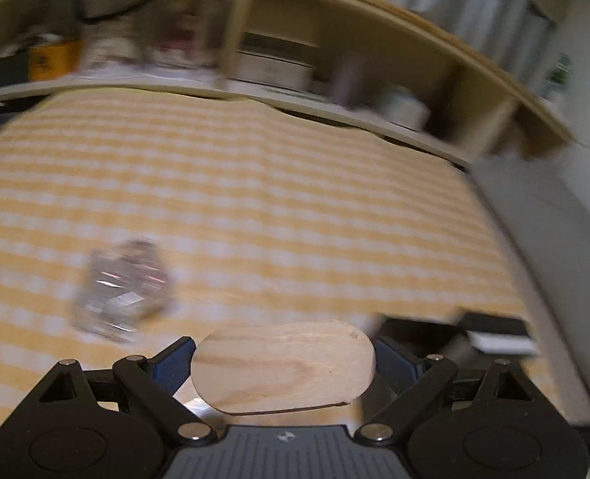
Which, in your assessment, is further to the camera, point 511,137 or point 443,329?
point 511,137

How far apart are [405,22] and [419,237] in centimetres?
44.7

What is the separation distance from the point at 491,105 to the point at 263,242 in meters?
0.790

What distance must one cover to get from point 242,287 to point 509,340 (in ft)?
0.956

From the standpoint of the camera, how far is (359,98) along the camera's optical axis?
739mm

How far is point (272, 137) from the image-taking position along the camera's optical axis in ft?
1.743

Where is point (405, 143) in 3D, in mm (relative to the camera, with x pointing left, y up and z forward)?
(-281, 250, 725)

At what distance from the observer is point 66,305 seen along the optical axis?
0.233 metres

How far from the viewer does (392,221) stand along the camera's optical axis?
18.77 inches

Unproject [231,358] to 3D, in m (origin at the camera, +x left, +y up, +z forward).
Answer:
(0.026, -0.049, 0.118)

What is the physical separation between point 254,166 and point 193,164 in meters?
0.092

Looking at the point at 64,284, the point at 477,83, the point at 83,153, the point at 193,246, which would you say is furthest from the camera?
the point at 477,83

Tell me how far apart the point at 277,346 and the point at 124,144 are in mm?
427

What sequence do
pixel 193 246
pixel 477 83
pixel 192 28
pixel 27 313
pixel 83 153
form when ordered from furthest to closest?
1. pixel 477 83
2. pixel 192 28
3. pixel 83 153
4. pixel 193 246
5. pixel 27 313

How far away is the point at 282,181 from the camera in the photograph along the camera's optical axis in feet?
1.515

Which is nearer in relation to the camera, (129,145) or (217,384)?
(217,384)

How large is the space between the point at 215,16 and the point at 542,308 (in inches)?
36.08

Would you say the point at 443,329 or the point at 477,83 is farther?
the point at 477,83

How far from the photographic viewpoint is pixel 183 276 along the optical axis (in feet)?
1.005

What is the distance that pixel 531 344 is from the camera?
25.3cm

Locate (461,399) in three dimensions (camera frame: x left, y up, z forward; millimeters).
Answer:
(-56, -51, 80)

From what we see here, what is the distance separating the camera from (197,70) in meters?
0.588

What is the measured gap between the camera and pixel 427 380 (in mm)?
78
